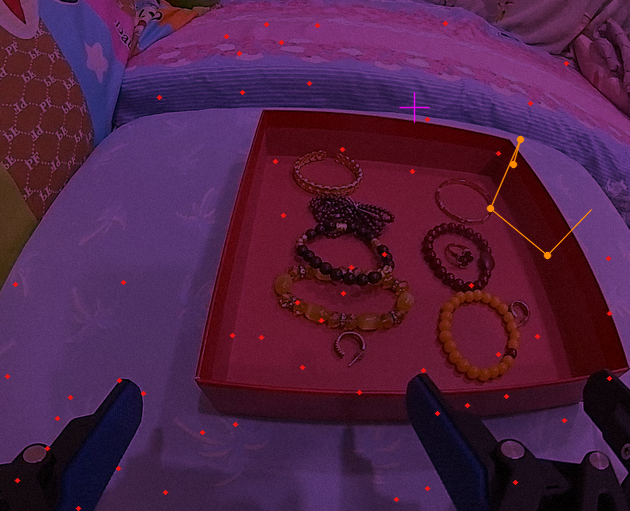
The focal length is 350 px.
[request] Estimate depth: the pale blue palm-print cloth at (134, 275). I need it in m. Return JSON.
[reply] {"answer_m": 0.223}
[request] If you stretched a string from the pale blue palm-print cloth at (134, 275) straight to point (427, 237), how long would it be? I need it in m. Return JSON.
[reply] {"answer_m": 0.215}
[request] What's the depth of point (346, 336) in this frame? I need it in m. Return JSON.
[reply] {"answer_m": 0.200}
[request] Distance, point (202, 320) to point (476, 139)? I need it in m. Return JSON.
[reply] {"answer_m": 0.290}
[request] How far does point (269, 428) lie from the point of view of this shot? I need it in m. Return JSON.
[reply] {"answer_m": 0.164}
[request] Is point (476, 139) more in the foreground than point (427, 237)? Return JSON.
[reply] {"answer": false}
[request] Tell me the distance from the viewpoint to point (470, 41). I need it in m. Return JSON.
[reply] {"answer_m": 0.706}
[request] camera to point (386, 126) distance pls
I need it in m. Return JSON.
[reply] {"answer_m": 0.300}
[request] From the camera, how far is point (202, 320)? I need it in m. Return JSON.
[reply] {"answer_m": 0.204}
